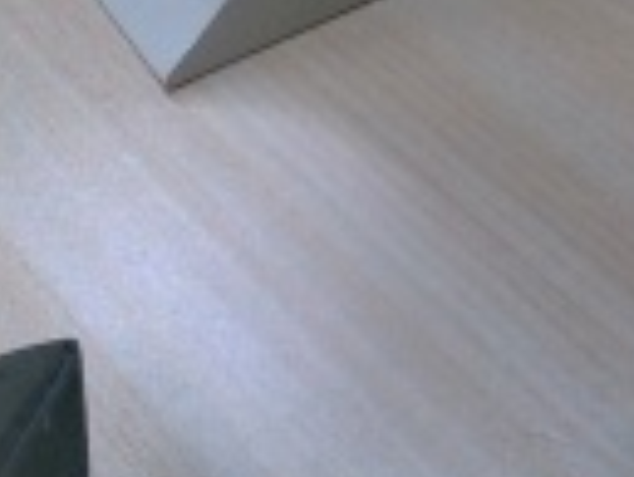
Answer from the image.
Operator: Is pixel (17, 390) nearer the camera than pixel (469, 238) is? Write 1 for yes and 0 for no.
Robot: 1
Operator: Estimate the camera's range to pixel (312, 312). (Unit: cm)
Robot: 12.1 cm.
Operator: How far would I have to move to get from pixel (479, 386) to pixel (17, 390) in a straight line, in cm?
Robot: 5.2 cm.
